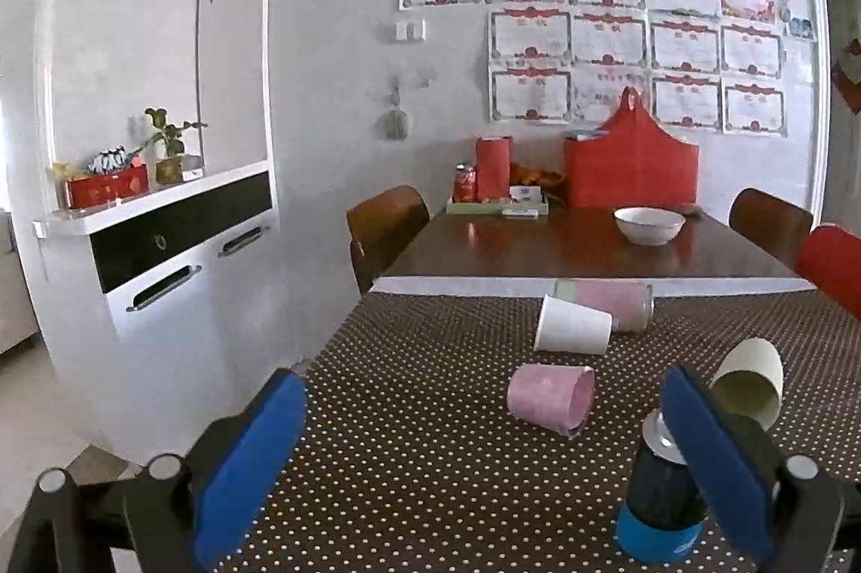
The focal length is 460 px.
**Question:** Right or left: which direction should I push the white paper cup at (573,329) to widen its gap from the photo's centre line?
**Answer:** right

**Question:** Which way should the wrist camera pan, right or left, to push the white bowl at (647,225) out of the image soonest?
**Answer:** left

